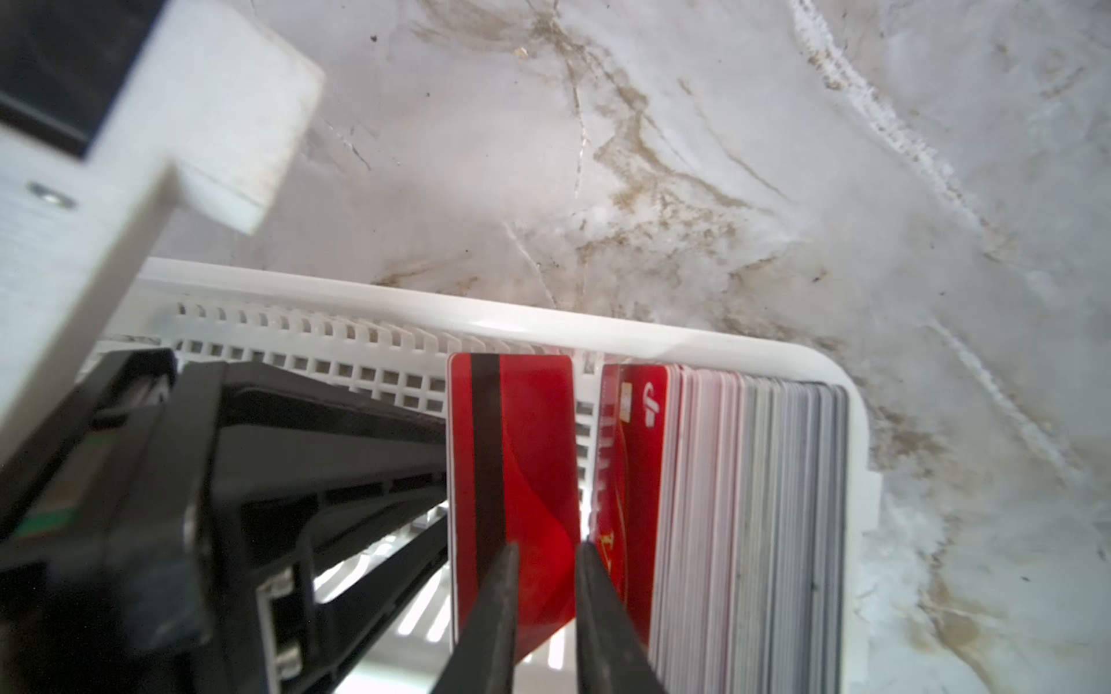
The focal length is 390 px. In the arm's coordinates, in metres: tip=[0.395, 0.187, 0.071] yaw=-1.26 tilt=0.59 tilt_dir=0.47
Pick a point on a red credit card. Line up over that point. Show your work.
Red credit card: at (511, 394)
Going straight down, the gripper lands at: (549, 567)
Error right in the picture ≈ -0.009 m
Error up in the picture ≈ 0.040 m
Picture right, in the arm's axes = (cos(yaw), sin(yaw)) = (cos(-1.26), sin(-1.26)) = (0.306, -0.952)
Picture up, in the arm's axes = (-sin(yaw), cos(yaw)) = (0.952, 0.306)
Move = error right × picture right + error up × picture up = -0.009 × (0.306, -0.952) + 0.040 × (0.952, 0.306) = (0.035, 0.021) m
New position = tip + move = (0.395, 0.187) + (0.035, 0.021) = (0.430, 0.208) m
Length of the move = √(0.035² + 0.021²) = 0.041 m
Lined up to begin with (within 0.02 m)? 0.041 ≥ 0.02, so no
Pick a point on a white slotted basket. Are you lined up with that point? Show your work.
White slotted basket: at (364, 338)
Going straight down, the gripper lands at: (549, 567)
Error right in the picture ≈ -0.080 m
Error up in the picture ≈ 0.059 m
Picture right, in the arm's axes = (cos(yaw), sin(yaw)) = (cos(-1.26), sin(-1.26)) = (0.306, -0.952)
Picture up, in the arm's axes = (-sin(yaw), cos(yaw)) = (0.952, 0.306)
Move = error right × picture right + error up × picture up = -0.080 × (0.306, -0.952) + 0.059 × (0.952, 0.306) = (0.032, 0.094) m
New position = tip + move = (0.395, 0.187) + (0.032, 0.094) = (0.427, 0.281) m
Length of the move = √(0.032² + 0.094²) = 0.099 m
Lined up (within 0.02 m)? 0.099 ≥ 0.02, so no
